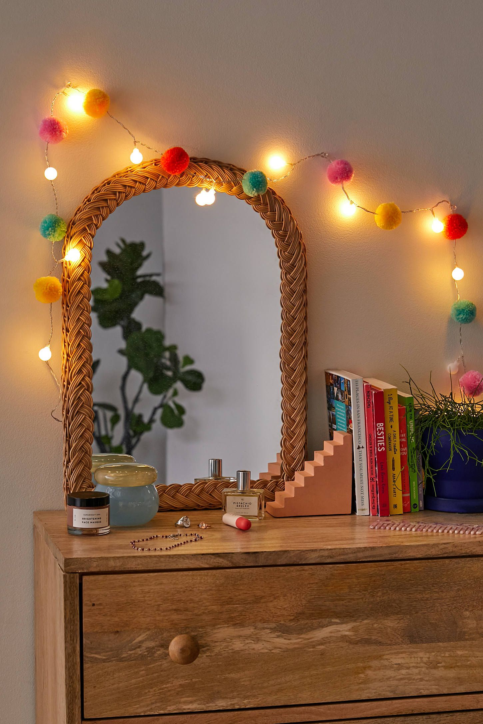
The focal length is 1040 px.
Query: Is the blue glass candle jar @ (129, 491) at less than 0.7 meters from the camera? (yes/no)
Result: no
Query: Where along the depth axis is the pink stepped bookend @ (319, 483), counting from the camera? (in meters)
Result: 1.67 meters
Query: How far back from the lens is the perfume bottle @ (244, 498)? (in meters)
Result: 1.62 meters
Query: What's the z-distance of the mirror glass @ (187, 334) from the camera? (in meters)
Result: 1.72 meters
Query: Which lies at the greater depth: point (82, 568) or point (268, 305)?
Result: point (268, 305)
